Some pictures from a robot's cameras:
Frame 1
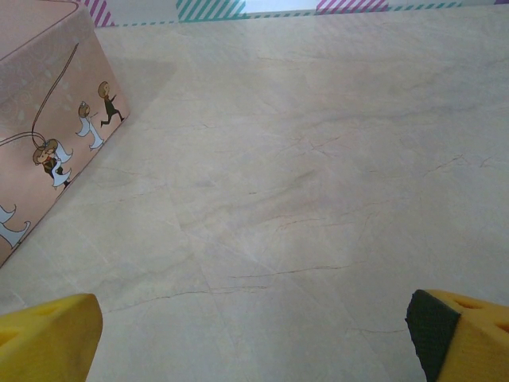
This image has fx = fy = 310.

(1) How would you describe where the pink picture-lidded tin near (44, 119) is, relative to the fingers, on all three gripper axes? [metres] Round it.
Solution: Left: 0.13 m / up: 0.03 m / forward: 0.12 m.
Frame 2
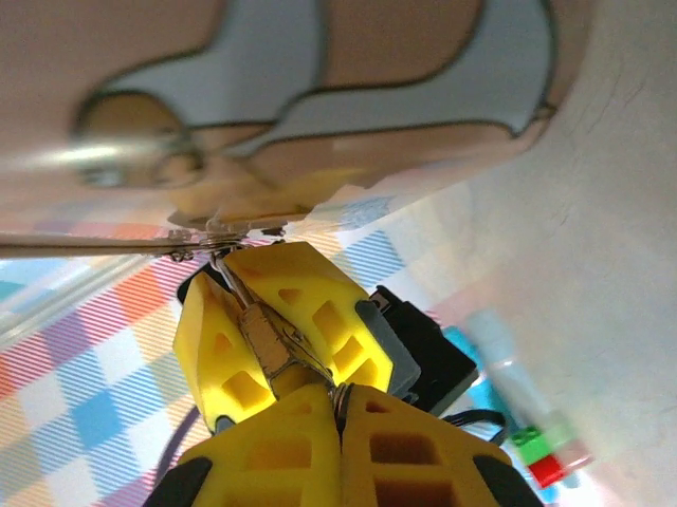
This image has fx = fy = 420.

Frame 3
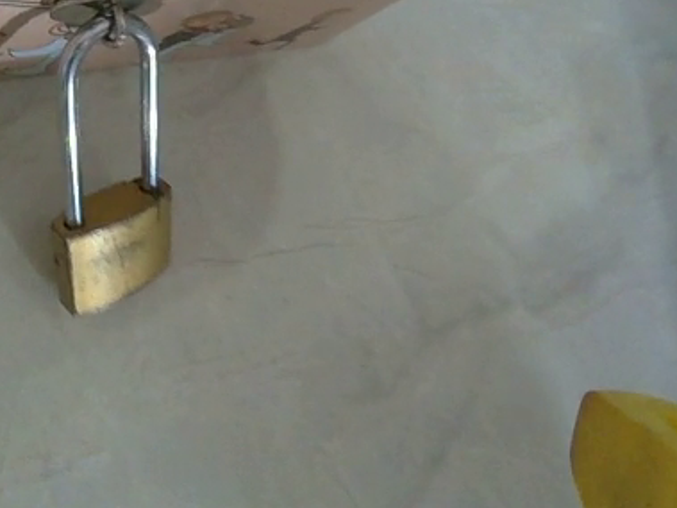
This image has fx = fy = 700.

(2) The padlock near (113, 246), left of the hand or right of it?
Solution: Left.
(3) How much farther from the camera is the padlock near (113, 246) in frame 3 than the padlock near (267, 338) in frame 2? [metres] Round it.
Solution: 0.06 m.
